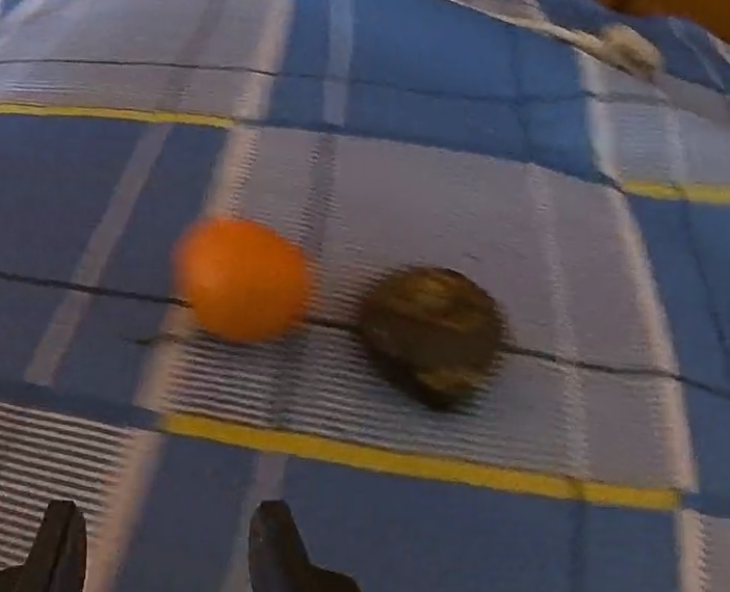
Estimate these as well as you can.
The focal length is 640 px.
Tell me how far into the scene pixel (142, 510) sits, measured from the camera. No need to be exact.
About 16 centimeters.
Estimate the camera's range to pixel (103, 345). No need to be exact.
About 19 centimeters.
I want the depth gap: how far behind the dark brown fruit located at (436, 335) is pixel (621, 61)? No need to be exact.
About 16 centimeters.
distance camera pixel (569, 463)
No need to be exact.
About 18 centimeters.
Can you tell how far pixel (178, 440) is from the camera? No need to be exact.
About 17 centimeters.
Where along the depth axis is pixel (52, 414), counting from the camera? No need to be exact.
About 17 centimeters.
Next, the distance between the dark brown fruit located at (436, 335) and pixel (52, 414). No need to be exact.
About 12 centimeters.
